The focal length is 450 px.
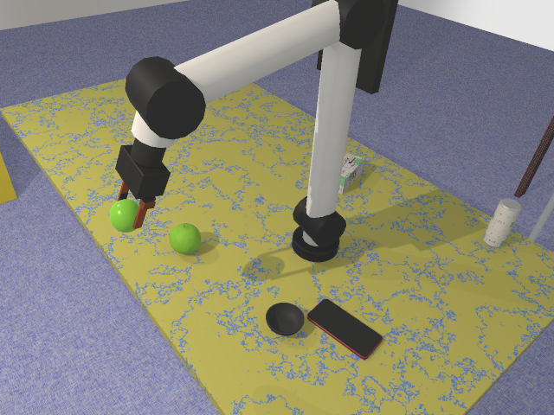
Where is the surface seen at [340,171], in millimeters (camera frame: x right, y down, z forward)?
(144, -82, 1041)

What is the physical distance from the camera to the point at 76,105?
1.755 meters

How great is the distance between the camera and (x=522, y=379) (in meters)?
1.716

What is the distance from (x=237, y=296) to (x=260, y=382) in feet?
0.737

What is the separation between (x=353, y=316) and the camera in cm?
103.3

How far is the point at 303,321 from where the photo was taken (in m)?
0.988

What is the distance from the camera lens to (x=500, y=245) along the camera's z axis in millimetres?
1254

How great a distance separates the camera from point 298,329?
97.0 cm

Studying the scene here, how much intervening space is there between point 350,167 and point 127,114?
88.3cm

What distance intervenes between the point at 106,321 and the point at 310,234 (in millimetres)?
1071

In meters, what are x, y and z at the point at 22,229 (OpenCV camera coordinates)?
(-1.233, 0.107, 2.144)

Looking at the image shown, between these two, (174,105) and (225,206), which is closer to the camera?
(174,105)

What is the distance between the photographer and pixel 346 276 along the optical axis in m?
1.140

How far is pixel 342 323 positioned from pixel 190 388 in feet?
2.680

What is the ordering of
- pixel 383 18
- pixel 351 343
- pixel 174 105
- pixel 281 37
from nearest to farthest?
pixel 174 105 → pixel 281 37 → pixel 383 18 → pixel 351 343

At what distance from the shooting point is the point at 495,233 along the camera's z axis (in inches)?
48.59

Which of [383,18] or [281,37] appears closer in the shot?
[281,37]

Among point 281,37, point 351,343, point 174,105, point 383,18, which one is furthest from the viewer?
point 351,343

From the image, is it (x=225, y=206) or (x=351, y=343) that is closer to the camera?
(x=351, y=343)

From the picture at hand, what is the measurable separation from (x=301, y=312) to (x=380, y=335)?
0.580 feet

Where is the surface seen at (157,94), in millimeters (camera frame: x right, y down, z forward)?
(-167, -159, 632)

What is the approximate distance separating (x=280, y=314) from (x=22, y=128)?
3.955 ft

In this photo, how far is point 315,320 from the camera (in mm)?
1017
